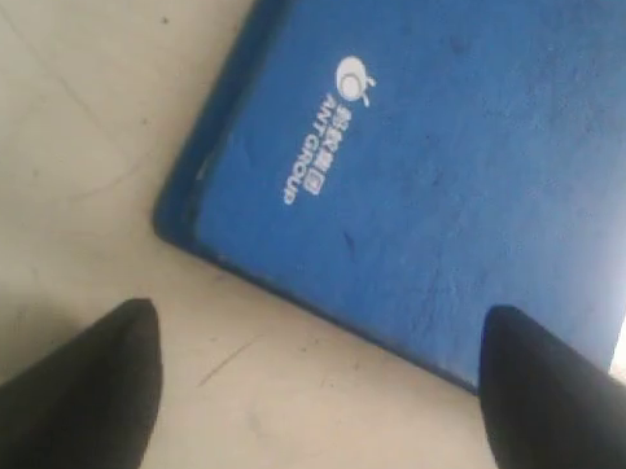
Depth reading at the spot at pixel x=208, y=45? 0.139 m
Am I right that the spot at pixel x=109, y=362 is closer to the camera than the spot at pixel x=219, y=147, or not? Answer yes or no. Yes
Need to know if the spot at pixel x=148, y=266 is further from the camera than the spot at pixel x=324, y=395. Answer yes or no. No
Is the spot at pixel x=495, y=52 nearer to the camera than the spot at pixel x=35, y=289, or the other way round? The spot at pixel x=35, y=289
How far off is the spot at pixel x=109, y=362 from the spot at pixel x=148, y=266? 0.041 m
